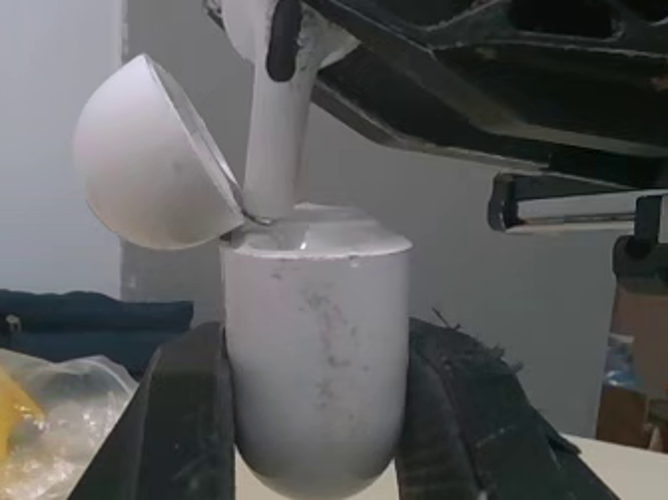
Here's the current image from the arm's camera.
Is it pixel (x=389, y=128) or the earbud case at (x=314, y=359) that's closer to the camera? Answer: The earbud case at (x=314, y=359)
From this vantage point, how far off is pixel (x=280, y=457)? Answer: 8.0 cm
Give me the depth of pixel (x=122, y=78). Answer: 8.0 cm
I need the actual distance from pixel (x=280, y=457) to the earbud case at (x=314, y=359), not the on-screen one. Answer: 1.2 cm
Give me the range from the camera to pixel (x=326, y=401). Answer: 7.8 cm
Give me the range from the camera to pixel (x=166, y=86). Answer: 7.8 cm
